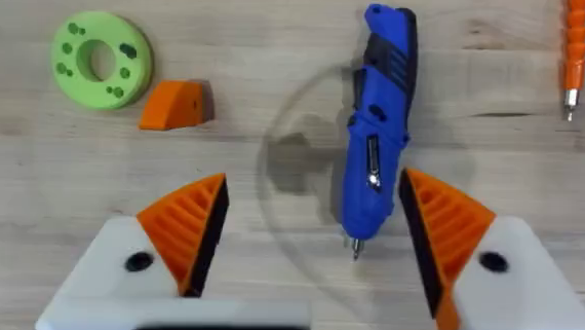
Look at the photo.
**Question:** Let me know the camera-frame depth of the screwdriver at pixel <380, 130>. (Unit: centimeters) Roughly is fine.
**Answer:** Approximately 32cm.

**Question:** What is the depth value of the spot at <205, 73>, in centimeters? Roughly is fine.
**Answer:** 36cm.

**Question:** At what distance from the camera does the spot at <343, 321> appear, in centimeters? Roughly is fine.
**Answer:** Roughly 39cm.

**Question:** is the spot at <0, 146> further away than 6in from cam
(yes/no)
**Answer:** yes

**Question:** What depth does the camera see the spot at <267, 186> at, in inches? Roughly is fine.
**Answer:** Maybe 15in.

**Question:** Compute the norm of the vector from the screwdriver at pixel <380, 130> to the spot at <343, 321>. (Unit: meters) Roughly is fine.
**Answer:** Straight line: 0.21m.

